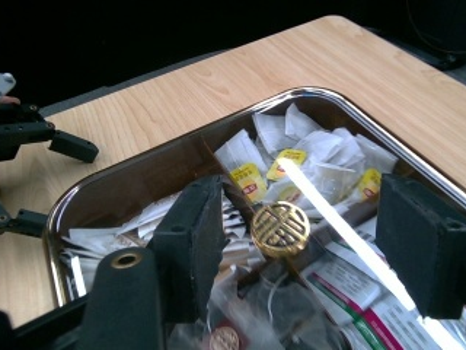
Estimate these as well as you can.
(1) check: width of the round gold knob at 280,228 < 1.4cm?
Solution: nope
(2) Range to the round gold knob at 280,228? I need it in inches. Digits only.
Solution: 7.0
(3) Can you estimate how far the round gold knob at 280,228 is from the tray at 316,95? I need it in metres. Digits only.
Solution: 0.157
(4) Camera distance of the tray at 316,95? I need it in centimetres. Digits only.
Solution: 29.2
